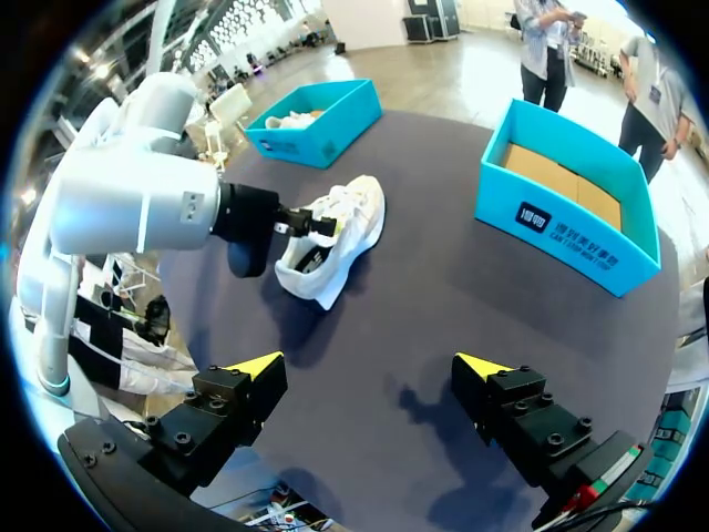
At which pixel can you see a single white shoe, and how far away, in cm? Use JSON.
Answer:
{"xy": [351, 217], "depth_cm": 39.2}

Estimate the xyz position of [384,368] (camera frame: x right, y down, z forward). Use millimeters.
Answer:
(24, 154, 353)

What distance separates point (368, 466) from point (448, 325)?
0.28 m

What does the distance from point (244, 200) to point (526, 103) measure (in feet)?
1.94

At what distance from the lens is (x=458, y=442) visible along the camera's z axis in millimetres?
271

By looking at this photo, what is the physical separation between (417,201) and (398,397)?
375 mm

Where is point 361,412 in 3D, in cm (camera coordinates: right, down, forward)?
(-1.4, 22.8, 33.1)

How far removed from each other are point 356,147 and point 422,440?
2.293 feet

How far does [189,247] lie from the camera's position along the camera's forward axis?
18.2cm

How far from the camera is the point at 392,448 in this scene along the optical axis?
0.964 ft

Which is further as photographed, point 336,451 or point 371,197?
point 371,197

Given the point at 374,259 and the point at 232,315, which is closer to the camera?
the point at 374,259

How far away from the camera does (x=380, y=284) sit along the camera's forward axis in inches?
16.29

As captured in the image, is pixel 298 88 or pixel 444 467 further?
pixel 298 88

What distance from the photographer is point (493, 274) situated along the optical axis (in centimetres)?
36.3

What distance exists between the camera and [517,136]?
0.43 m

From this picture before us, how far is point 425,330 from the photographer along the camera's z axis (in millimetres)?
360

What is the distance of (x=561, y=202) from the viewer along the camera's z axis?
0.24 metres
